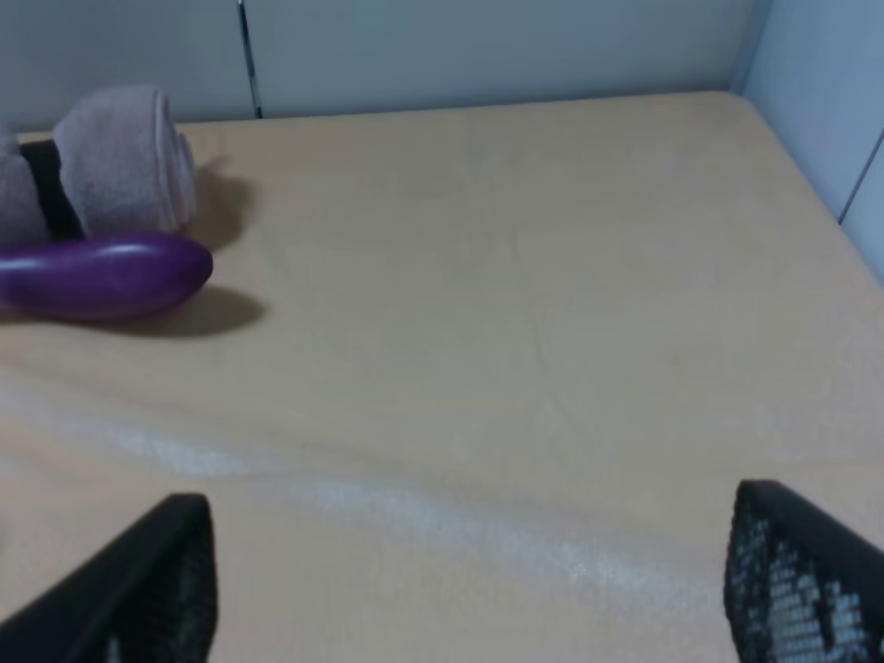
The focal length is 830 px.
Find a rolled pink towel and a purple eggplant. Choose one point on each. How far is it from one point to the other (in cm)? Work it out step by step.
Rolled pink towel: pixel (125, 159), depth ≈ 51.9 cm
Purple eggplant: pixel (104, 274), depth ≈ 48.1 cm
Offset across the image ≈ 7.4 cm
Depth offset = 51.9 - 48.1 = 3.8 cm
Straight-line distance = √(offset across the image² + depth offset²) = √(7.4² + 3.8²) = 8.3 cm
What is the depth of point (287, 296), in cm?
54.4
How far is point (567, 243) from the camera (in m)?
0.575
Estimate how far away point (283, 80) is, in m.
0.686
